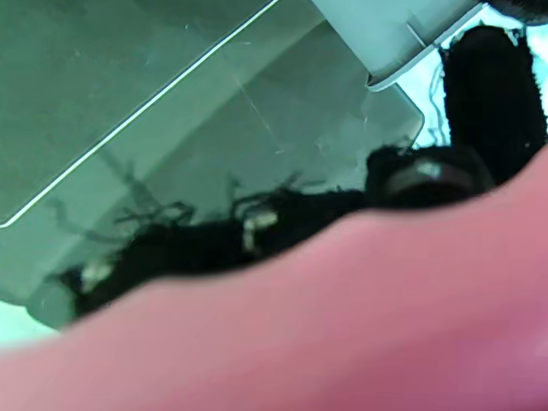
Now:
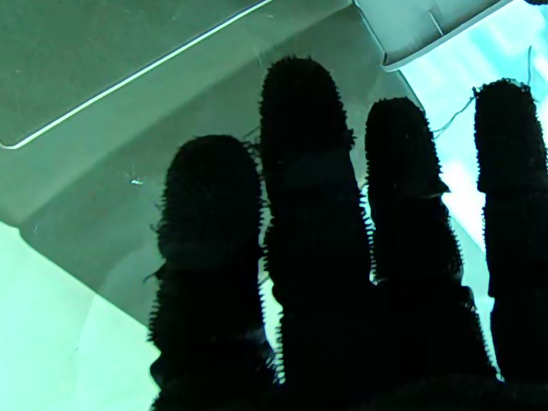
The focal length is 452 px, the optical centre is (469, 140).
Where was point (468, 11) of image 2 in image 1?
[447, 17]
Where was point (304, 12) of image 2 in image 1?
[282, 34]
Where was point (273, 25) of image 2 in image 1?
[252, 52]
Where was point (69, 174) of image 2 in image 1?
[66, 242]
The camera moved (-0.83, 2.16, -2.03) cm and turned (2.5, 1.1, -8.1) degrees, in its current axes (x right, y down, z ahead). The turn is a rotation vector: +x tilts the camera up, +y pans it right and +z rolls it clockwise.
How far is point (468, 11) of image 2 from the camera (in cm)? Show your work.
Match in image 1: (447, 17)
Lens distortion: small
Corrected for the turn = (447, 17) rotated by (-2.5, -1.1, 8.1) degrees = (455, 35)
Shift in y = 35 - 11 = 24 px
Pixels from centre = 35 - 140 = -105 px
Depth = (focal length * move down - pixels from centre * move ahead) / shift = (452 * 2.16 - (-105) * (-2.03)) / 24 = (976.32 - 213.15) / 24 = 763.17 / 24 = 31.8 cm
